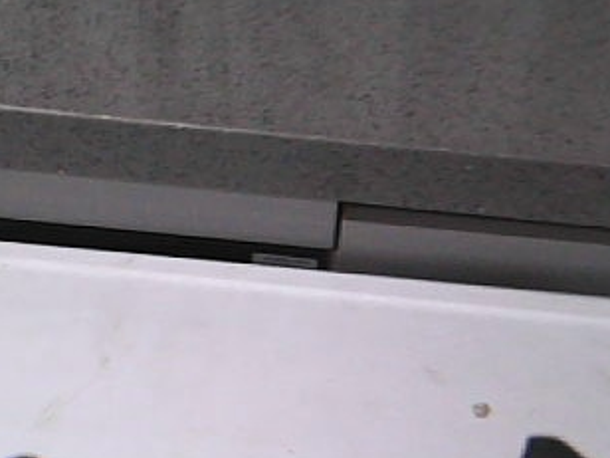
Estimate the camera's range to the surface at (381, 427). Give it in centimeters. No need to be exact. Leave out the unit.

49

Estimate the camera's range to the surface at (133, 159). Give it in centimeters. No need to be exact. Leave out the unit.

52

Estimate the camera's range to the surface at (183, 369). Give it in centimeters. No need to be exact. Leave out the unit.

51

Estimate the camera's range to the surface at (222, 349). Give it in centimeters. No need to be exact. Leave out the unit.

52

Estimate the camera's range to the surface at (175, 94). Give it in centimeters. No need to be exact. Leave out the unit.

53

Estimate the camera's range to the surface at (165, 115). Give it in centimeters. No need to be exact. Leave out the unit.

51

How far back from the lens is the surface at (545, 451)? Give it in centimeters. No need to be exact. Leave out the unit.

11

